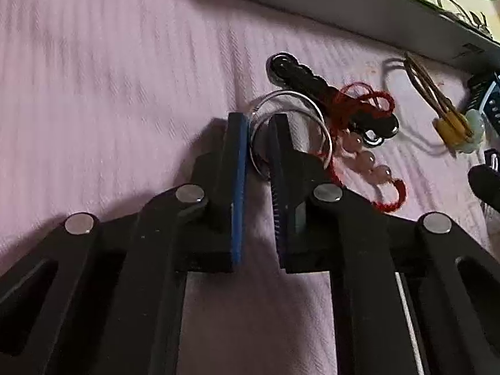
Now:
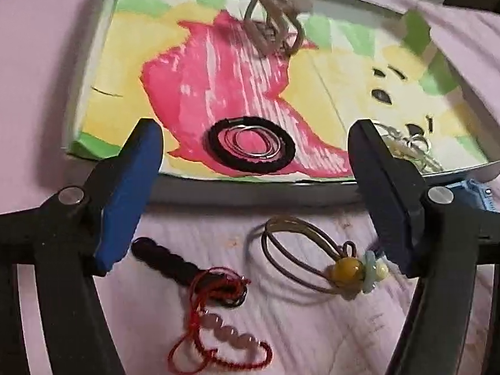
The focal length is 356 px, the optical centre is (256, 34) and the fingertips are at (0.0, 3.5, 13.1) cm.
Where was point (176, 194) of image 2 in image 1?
[315, 2]
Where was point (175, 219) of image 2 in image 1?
[311, 35]
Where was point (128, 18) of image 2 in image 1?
out of view
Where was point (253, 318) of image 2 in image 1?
[393, 154]
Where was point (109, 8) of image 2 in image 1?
out of view
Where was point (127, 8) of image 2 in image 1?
out of view
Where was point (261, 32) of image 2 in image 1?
out of view
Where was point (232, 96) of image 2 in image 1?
out of view
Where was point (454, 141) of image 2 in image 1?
out of view
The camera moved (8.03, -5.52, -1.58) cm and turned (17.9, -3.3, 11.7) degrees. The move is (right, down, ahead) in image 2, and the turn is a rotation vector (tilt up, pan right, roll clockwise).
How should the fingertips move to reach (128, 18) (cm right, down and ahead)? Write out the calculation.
In image 1: out of view, so can't triangulate
Depth by eye ≈ 28.4 cm
Right of the camera ≈ -10.7 cm
Down from the camera ≈ -1.3 cm
Offset = (right, down, depth) - fingertips = (-10.7, -1.3, 28.4) - (0.0, 3.5, 13.1) = (-10.7, -4.8, 15.3) cm
Would the fingertips close on that exact spot? no
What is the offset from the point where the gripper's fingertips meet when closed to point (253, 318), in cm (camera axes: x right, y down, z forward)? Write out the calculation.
In image 1: (393, 154)
Lens distortion: too large to triangulate
Depth by eye ≈ 12.2 cm
Right of the camera ≈ -0.1 cm
Down from the camera ≈ 12.7 cm
Offset = (right, down, depth) - fingertips = (-0.1, 12.7, 12.2) - (0.0, 3.5, 13.1) = (-0.1, 9.2, -0.9) cm
Would the fingertips close on that exact spot? no
